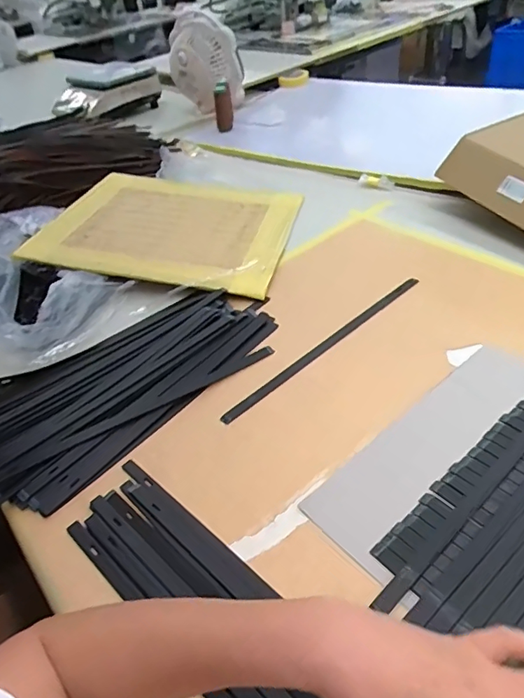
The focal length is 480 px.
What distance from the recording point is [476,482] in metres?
0.510

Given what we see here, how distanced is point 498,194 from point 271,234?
42.0 centimetres

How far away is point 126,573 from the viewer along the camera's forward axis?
1.497ft

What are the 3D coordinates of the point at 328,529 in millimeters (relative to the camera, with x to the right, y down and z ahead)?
(66, 180, 482)

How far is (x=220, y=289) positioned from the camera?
822mm

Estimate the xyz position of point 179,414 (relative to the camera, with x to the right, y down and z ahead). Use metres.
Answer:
(-0.107, 0.085, 0.621)

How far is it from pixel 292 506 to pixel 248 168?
1006mm

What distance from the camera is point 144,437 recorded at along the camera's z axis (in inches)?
23.38

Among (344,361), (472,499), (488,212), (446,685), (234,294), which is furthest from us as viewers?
(488,212)

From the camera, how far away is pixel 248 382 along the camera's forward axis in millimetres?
654

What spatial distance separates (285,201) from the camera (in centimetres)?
105.2

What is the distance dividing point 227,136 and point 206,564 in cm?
156.2

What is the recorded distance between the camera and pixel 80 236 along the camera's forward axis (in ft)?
3.114

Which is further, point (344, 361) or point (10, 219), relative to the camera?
point (10, 219)

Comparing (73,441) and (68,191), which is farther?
(68,191)

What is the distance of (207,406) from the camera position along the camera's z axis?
0.630 meters

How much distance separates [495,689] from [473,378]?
0.429 m

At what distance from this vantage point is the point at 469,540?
0.462m

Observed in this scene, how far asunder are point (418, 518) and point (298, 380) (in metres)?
0.241

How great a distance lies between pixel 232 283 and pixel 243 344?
0.537 feet

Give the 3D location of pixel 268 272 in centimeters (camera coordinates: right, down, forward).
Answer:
(1.2, -13.6, 86.5)

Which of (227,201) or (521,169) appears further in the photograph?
(227,201)

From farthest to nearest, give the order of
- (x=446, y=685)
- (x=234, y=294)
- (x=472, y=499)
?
(x=234, y=294)
(x=472, y=499)
(x=446, y=685)
